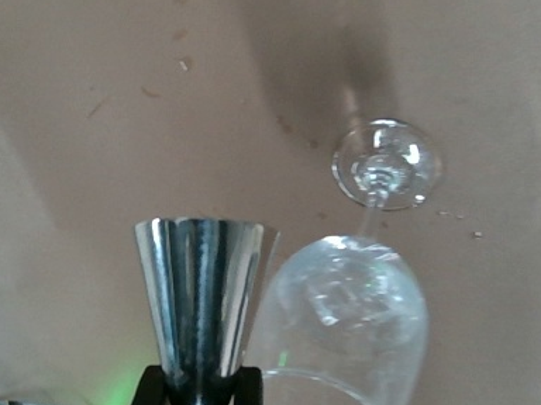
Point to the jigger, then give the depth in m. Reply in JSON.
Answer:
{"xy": [200, 300], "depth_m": 0.135}

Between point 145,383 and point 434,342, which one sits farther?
point 434,342

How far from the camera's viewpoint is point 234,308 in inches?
5.44

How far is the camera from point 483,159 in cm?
34.3

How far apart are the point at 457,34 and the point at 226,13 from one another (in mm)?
135

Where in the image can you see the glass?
[351,307]

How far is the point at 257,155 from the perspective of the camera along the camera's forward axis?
0.39 metres

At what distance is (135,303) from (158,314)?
0.42 metres

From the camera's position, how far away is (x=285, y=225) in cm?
42.2

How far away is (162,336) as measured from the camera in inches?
5.54

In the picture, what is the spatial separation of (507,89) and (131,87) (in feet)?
0.80

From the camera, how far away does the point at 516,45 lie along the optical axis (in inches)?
11.82

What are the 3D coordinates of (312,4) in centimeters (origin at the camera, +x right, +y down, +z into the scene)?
(2.3, -11.4, 31.9)

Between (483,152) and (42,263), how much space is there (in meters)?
0.43

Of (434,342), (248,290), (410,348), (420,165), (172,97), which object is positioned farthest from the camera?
(434,342)

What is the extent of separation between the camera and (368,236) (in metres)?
0.40

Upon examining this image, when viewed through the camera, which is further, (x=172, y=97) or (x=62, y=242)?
(x=62, y=242)

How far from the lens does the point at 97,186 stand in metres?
0.46

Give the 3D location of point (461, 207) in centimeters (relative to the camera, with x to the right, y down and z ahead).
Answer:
(12.5, 0.3, 36.7)
